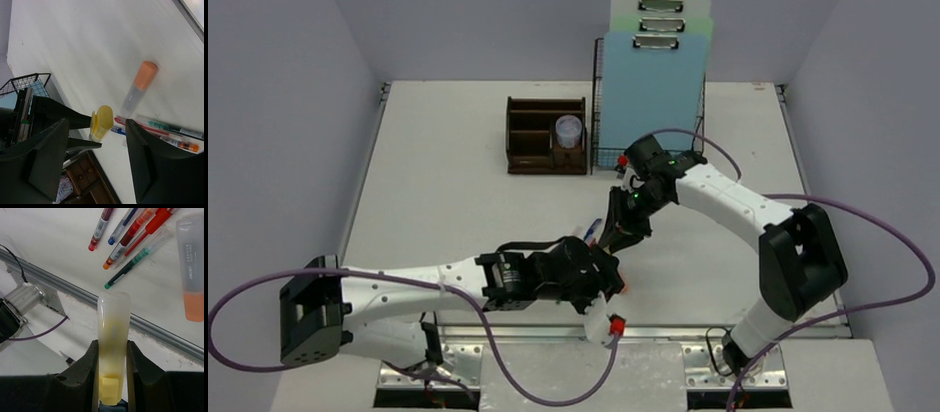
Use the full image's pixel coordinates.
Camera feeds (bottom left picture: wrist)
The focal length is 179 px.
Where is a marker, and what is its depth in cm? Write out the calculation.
Position in the image: (192, 267)
Edges: (189, 217), (193, 321)
Size in pixels = √((193 − 189)² + (321 − 217)²) = 104 px
Physical size ≈ 11.4 cm
Depth = focal length × physical size ÷ size in pixels = 179 × 11.4 ÷ 104 = 19.6 cm
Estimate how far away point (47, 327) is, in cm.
70.8
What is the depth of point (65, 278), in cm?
36.4
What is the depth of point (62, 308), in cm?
46.5
